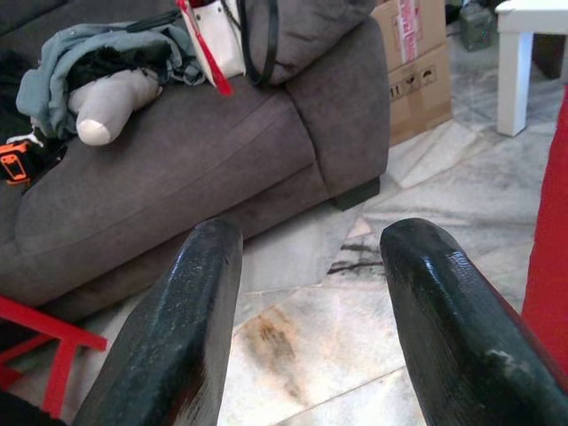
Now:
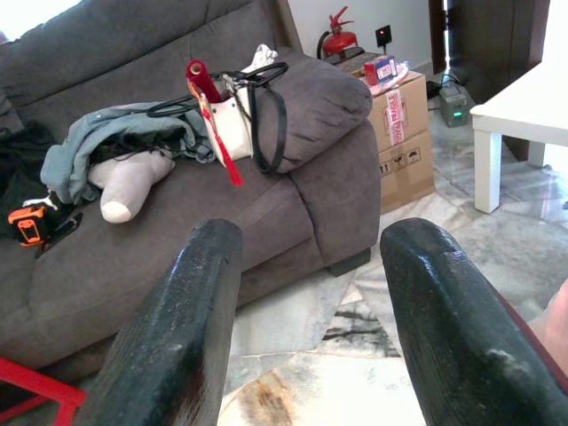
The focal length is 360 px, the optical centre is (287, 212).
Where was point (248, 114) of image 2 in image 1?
[237, 20]
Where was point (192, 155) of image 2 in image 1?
[180, 78]
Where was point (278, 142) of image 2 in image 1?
[269, 45]
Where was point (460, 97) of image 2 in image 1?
[482, 14]
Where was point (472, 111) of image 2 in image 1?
[498, 9]
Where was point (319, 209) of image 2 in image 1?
[321, 129]
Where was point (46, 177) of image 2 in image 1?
[22, 104]
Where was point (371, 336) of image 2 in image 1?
[380, 268]
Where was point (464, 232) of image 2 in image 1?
[484, 158]
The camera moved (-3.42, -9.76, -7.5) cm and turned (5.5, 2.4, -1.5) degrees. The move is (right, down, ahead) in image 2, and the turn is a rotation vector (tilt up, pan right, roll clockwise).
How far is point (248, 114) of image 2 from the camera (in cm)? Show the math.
Match in image 1: (237, 20)
Lens distortion: small
With the camera's turn undone = (237, 20) rotated by (-5.5, -2.4, 1.5) degrees = (229, 60)
Shift in y = 60 - 114 = -54 px
Pixels from centre = 60 - 212 = -152 px
Depth = (focal length * move down - pixels from centre * move ahead) / shift = (360 * (-9.76) - (-152) * (-7.5)) / (-54) = (-3513.6 - 1140) / (-54) = -4653.6 / (-54) = 86.2 cm
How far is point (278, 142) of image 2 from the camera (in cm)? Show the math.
Match in image 1: (269, 45)
Lens distortion: small
With the camera's turn undone = (269, 45) rotated by (-5.5, -2.4, 1.5) degrees = (259, 84)
Shift in y = 84 - 142 = -58 px
Pixels from centre = 84 - 212 = -128 px
Depth = (focal length * move down - pixels from centre * move ahead) / shift = (360 * (-9.76) - (-128) * (-7.5)) / (-58) = (-3513.6 - 960) / (-58) = -4473.6 / (-58) = 77.1 cm
